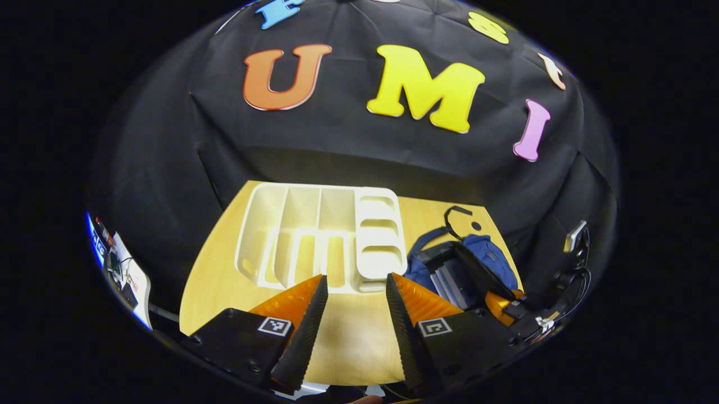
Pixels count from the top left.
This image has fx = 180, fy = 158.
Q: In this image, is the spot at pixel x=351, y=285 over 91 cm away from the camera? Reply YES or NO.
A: NO.
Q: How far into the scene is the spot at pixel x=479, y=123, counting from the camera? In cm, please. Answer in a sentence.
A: From the look of it, the spot at pixel x=479, y=123 is 40.9 cm from the camera.
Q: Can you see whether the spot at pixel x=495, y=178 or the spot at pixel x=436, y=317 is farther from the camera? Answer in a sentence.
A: In this photo, of the spot at pixel x=495, y=178 and the spot at pixel x=436, y=317, the more distant one is the spot at pixel x=495, y=178.
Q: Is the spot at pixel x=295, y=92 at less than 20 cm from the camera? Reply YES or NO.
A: NO.
